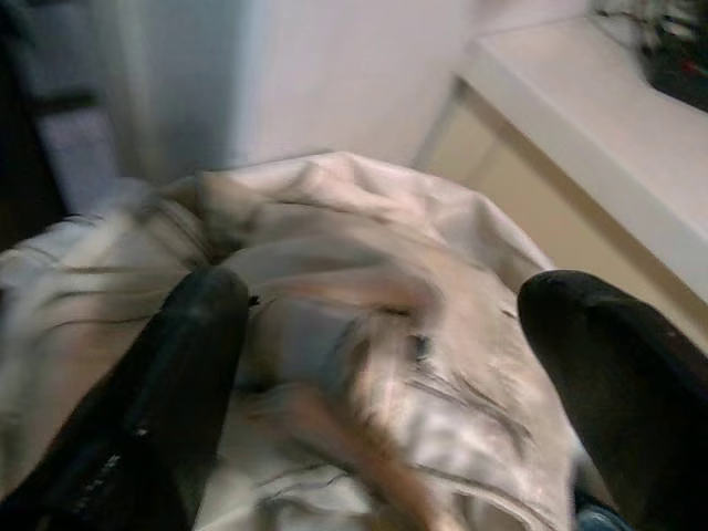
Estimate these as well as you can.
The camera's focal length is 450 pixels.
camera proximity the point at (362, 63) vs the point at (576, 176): the point at (362, 63)
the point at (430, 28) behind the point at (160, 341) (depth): 216 millimeters
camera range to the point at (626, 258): 358 millimeters
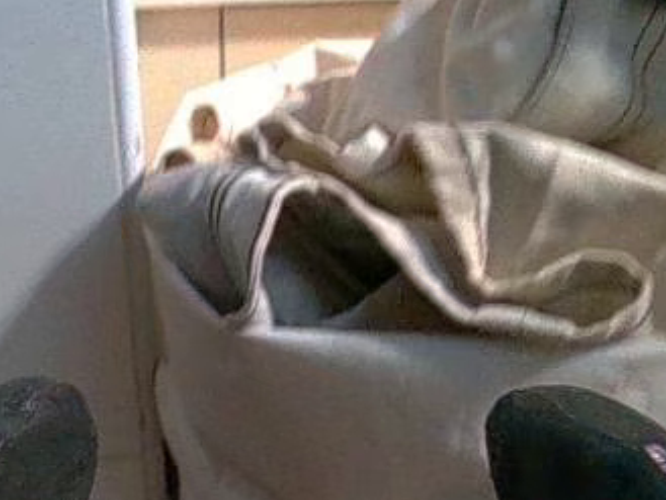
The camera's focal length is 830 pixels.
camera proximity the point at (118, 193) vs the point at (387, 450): the point at (387, 450)
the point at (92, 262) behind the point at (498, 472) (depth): 252 millimeters
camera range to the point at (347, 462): 261 millimeters
